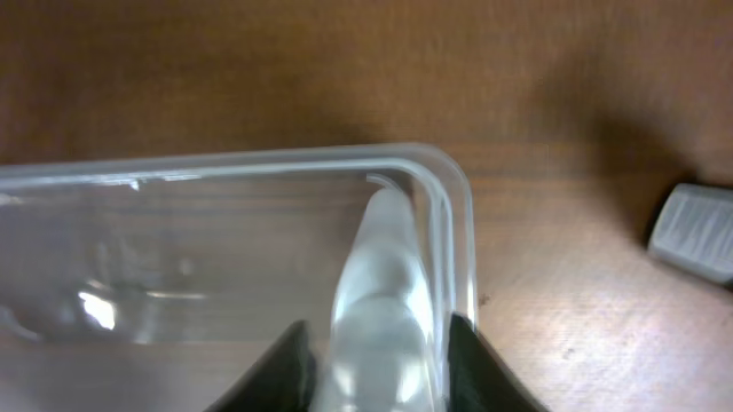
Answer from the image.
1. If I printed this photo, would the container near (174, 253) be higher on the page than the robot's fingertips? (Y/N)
Y
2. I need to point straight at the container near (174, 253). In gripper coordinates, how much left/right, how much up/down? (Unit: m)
Left 0.123 m and down 0.057 m
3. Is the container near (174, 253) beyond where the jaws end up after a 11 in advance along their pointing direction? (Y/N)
N
